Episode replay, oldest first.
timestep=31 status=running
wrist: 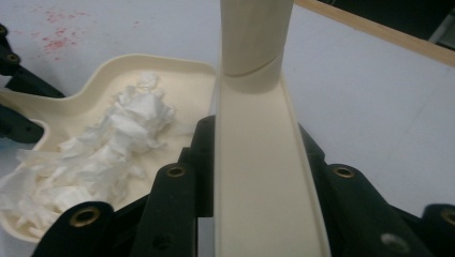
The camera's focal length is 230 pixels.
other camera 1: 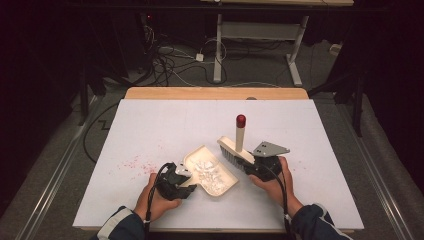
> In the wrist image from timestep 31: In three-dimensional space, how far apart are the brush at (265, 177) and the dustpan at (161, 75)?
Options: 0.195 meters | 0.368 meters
0.195 meters
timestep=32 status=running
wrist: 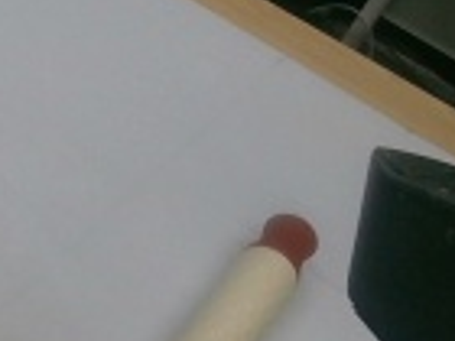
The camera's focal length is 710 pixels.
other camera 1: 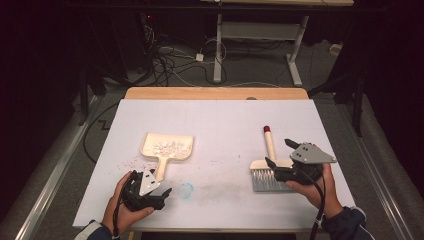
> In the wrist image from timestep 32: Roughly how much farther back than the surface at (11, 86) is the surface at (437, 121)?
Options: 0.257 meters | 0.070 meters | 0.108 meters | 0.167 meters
0.167 meters
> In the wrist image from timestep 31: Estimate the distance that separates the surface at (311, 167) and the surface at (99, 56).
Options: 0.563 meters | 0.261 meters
0.261 meters
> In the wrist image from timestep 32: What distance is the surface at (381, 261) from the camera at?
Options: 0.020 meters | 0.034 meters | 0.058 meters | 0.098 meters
0.098 meters
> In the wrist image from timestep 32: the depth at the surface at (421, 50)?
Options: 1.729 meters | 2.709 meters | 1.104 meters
1.729 meters
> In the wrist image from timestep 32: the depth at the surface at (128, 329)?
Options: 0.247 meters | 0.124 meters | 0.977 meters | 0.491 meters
0.247 meters
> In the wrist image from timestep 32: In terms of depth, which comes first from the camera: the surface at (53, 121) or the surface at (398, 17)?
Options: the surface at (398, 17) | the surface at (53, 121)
the surface at (53, 121)
